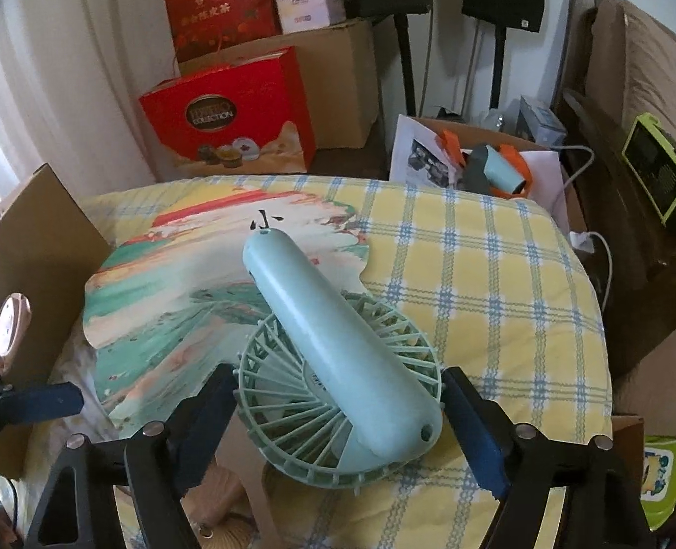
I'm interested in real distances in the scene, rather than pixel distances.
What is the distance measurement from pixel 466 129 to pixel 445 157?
8.4 centimetres

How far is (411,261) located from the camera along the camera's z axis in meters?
0.177

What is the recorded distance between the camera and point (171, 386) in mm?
126

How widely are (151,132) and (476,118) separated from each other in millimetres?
897

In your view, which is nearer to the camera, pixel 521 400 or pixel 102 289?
pixel 521 400

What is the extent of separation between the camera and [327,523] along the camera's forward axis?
97 mm

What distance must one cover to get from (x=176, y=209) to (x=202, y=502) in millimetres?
207

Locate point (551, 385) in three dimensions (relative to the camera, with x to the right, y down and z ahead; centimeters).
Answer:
(11.1, 5.6, 12.0)

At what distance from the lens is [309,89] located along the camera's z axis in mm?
491

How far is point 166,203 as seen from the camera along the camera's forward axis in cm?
25.3

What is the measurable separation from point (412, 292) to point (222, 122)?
50.3 cm

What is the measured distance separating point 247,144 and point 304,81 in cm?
16.3

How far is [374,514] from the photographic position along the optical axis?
0.098m

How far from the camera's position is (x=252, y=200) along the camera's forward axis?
221 mm

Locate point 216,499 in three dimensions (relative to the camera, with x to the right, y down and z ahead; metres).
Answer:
(-0.055, 0.099, 0.099)

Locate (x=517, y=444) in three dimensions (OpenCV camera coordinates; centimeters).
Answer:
(5.0, 4.7, 6.3)

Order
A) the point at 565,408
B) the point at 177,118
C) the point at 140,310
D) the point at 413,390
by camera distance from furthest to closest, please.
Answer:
the point at 177,118
the point at 140,310
the point at 565,408
the point at 413,390

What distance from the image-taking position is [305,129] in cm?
52.2

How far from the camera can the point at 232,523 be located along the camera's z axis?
0.318ft

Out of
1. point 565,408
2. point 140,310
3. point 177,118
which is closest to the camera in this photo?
point 565,408

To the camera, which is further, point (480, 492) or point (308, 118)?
point (308, 118)

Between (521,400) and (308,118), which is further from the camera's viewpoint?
(308,118)

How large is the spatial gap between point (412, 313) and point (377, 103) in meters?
0.679
